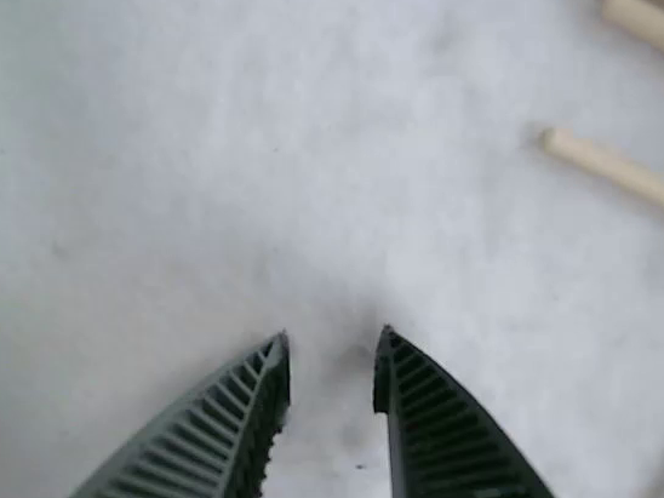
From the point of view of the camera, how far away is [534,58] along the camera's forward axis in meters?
0.12

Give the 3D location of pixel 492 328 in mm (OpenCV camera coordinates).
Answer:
(36, 18, 125)

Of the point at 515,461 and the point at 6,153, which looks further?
the point at 6,153

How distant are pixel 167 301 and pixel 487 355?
0.08 meters

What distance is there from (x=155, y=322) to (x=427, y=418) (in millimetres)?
73

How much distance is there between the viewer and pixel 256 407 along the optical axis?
0.10 meters

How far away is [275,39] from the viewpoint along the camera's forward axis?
12.6cm

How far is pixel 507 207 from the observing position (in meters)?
0.12

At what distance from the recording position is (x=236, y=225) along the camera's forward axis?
131mm

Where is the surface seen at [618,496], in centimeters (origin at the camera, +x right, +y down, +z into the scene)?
(6.4, 5.6, 12.4)

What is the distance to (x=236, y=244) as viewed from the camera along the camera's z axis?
0.430 feet

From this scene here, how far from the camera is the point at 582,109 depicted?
0.12 meters

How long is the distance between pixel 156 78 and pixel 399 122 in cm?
5.9

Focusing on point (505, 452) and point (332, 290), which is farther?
point (332, 290)

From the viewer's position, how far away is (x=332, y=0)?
0.12 meters

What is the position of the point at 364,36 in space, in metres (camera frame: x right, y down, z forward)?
(0.007, -0.048, 0.124)

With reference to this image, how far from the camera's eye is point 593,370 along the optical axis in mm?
123

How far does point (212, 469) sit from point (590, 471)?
87mm

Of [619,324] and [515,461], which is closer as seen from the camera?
[515,461]

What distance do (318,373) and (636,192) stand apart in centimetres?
8.1

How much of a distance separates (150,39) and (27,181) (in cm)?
4.7
